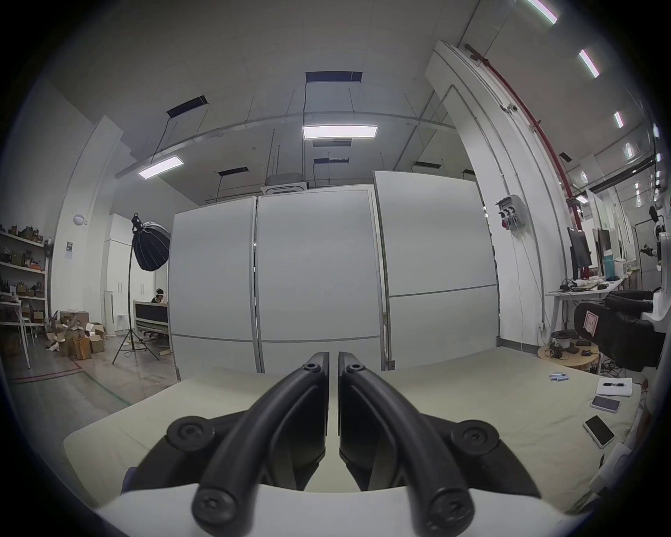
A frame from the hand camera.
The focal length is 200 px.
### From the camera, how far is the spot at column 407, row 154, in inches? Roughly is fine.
228 inches

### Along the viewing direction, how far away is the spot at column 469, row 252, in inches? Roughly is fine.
61 inches

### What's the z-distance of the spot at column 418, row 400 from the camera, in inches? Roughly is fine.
27 inches

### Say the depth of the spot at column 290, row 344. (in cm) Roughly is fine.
145 centimeters

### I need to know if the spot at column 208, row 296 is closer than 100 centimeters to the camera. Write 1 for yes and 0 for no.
0

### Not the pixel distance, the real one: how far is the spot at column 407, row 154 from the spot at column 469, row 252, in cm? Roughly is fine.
580 centimeters

